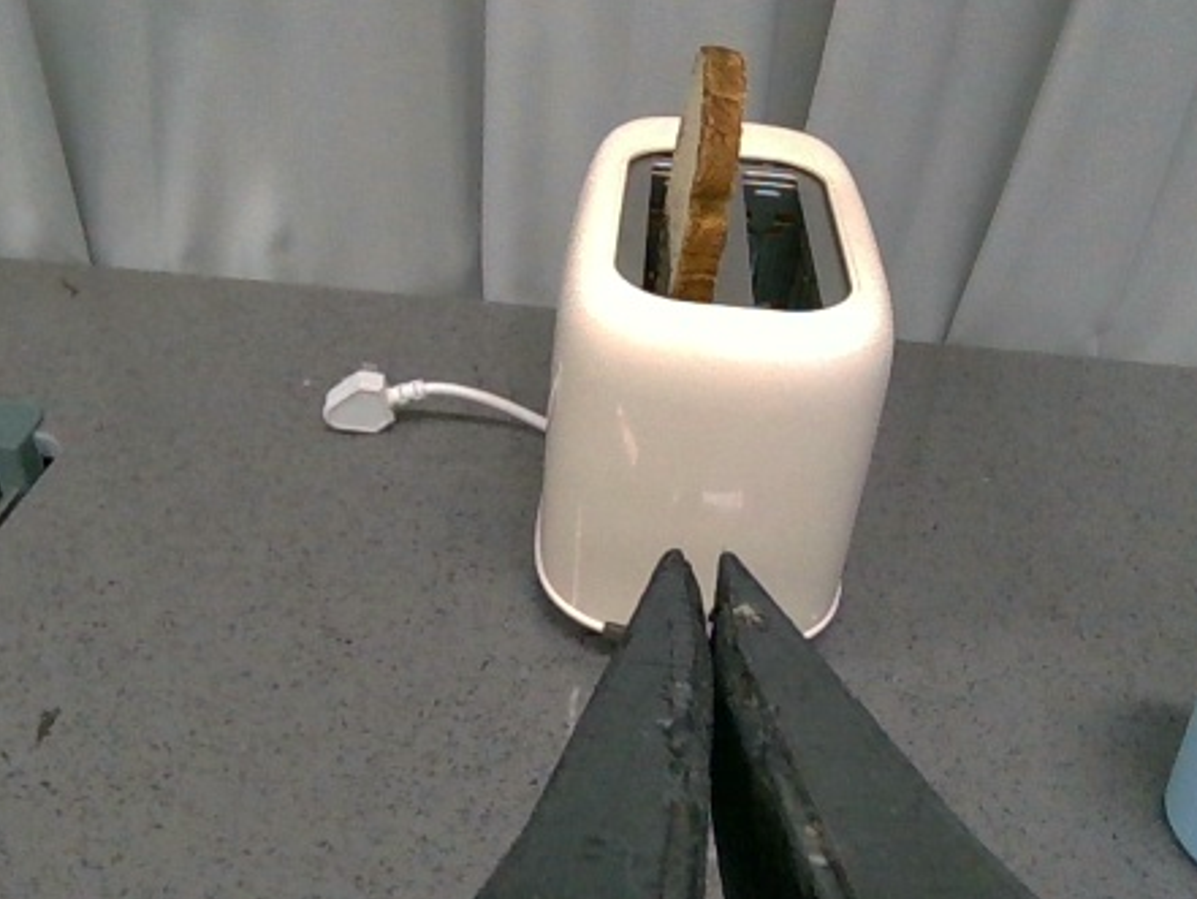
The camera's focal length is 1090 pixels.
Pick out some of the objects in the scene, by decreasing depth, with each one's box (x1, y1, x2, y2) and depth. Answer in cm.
- white toaster: [535, 117, 893, 636], 39.3 cm
- bread slice: [665, 46, 746, 304], 37.2 cm

